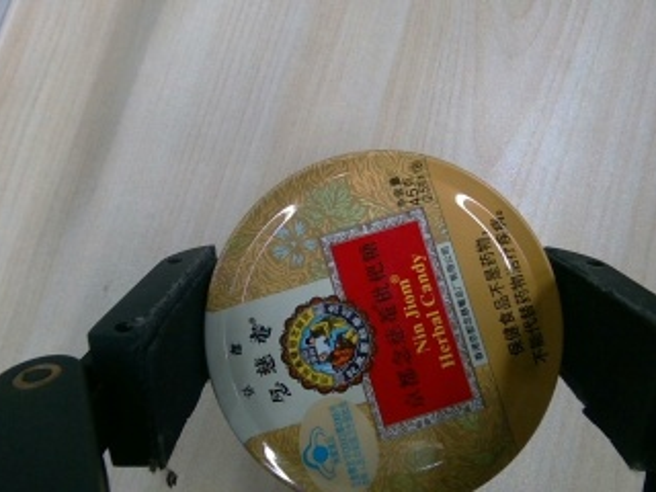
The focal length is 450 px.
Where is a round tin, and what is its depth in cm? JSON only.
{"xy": [384, 312], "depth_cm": 7.9}
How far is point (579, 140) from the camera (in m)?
0.144
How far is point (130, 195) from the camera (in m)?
0.136
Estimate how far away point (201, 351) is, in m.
0.085
